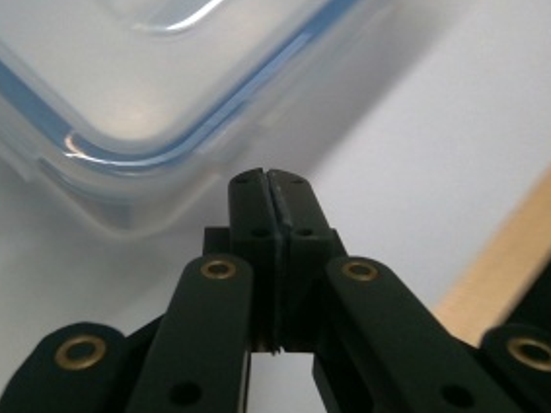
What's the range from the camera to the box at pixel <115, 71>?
~5.9 inches
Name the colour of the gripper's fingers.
Black
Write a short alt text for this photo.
Robot gripper beside a clear lidded container
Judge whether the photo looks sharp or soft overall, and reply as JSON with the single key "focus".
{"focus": "soft"}
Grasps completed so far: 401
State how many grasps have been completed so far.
401 grasps
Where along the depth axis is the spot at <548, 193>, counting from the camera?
~8.4 inches
